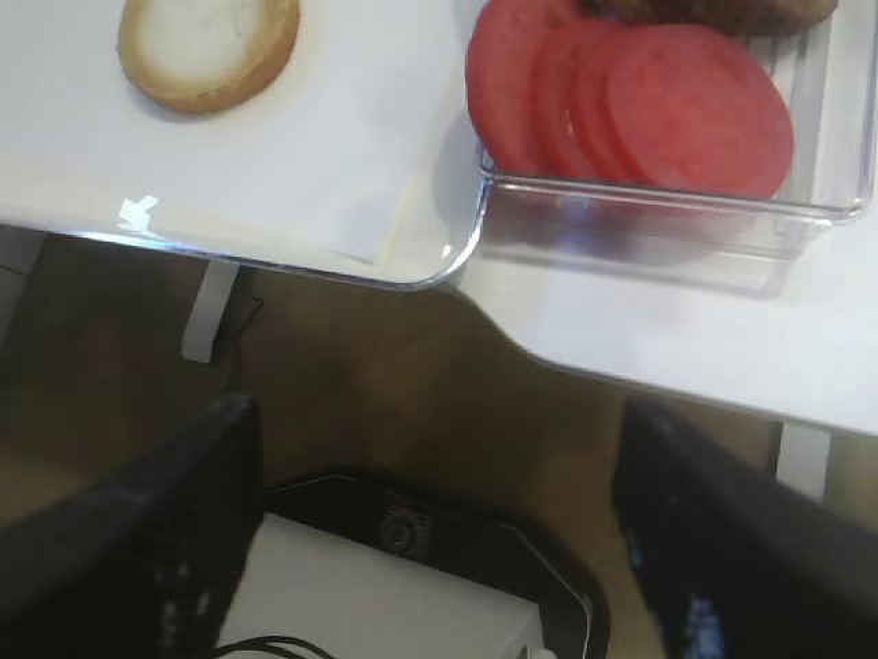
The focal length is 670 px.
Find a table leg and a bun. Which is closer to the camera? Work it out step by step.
Table leg: at (221, 275), depth ~ 133.2 cm
Bun: at (199, 55), depth ~ 33.6 cm
Depths: 33.6 < 133.2
Answer: bun
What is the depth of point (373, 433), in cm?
118.9
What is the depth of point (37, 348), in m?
1.397
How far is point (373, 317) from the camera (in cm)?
125.1
